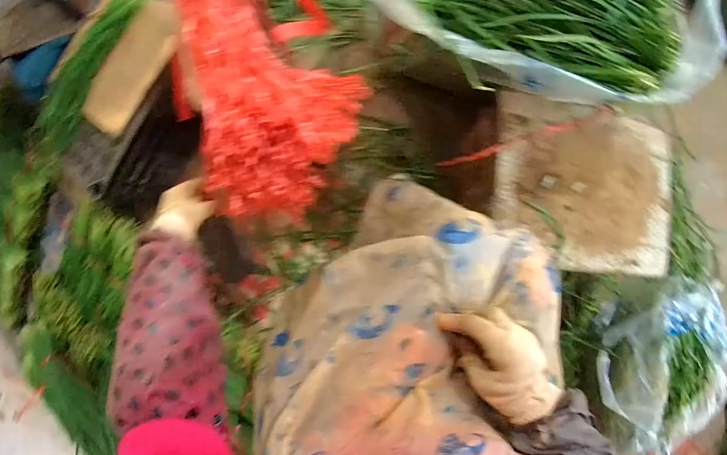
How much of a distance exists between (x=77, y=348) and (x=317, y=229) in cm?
70.5

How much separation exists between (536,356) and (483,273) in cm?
11.2

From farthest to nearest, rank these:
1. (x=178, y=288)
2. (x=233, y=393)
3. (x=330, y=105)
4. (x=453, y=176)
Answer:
(x=453, y=176) > (x=233, y=393) > (x=330, y=105) > (x=178, y=288)

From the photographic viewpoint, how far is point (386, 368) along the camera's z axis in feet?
1.191

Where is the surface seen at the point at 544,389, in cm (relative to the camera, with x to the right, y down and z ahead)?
(19.2, 17.0, 31.8)

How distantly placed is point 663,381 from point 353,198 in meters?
0.872

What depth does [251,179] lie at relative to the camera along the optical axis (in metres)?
0.430

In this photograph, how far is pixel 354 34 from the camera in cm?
87.2

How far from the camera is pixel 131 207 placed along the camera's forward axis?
768 mm

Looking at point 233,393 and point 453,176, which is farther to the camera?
point 453,176

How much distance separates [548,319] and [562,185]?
28.2cm

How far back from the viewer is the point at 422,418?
1.032 ft

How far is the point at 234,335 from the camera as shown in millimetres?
758

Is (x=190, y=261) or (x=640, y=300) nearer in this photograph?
(x=190, y=261)

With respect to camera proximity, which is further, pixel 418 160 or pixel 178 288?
pixel 418 160

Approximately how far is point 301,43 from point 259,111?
0.668 meters

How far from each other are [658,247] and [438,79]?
649 mm

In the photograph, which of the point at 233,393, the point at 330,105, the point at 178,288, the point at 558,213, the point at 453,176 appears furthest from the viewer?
the point at 453,176

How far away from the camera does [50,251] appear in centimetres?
84.9

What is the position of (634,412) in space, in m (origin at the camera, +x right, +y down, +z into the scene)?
(0.639, 0.426, 0.578)

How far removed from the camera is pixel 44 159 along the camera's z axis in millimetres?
642

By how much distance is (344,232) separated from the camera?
87.1 cm

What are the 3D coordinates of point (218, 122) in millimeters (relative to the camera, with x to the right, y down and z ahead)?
(-178, -130, 404)
